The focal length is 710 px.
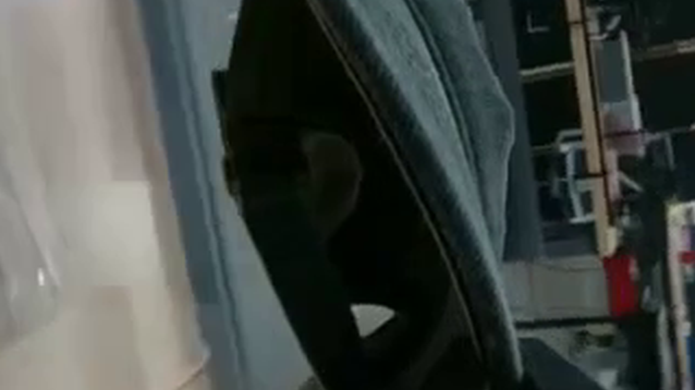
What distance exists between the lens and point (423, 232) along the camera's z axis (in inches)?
4.07

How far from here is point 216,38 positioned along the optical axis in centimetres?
51.4

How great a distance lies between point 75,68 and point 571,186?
8.892 ft

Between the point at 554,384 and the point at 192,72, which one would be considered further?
the point at 192,72

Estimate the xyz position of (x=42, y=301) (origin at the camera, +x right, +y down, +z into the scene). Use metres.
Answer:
(-0.144, 0.052, 0.357)

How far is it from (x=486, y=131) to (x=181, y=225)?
0.366 m

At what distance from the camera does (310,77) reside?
10.7cm

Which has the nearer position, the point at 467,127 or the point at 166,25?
the point at 467,127

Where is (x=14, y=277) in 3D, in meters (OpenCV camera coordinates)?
(-0.152, 0.039, 0.347)

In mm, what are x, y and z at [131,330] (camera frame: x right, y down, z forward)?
(-117, 75, 403)

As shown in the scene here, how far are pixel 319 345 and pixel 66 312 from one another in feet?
0.950

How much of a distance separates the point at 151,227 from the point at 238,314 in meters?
0.087

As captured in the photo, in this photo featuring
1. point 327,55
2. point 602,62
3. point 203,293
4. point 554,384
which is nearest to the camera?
point 554,384

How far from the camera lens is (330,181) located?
110 millimetres

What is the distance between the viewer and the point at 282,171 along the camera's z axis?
0.112 metres

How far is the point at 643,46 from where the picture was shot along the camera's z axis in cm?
305.9

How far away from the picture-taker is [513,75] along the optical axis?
2.789 m

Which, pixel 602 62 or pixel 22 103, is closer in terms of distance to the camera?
pixel 22 103

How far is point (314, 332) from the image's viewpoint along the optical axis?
11.3cm

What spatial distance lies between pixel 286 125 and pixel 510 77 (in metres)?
2.787

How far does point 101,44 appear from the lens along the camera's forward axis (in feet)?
1.379

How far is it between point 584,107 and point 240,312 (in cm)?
245.9

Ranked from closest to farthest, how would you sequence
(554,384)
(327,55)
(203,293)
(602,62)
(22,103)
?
(554,384)
(327,55)
(22,103)
(203,293)
(602,62)
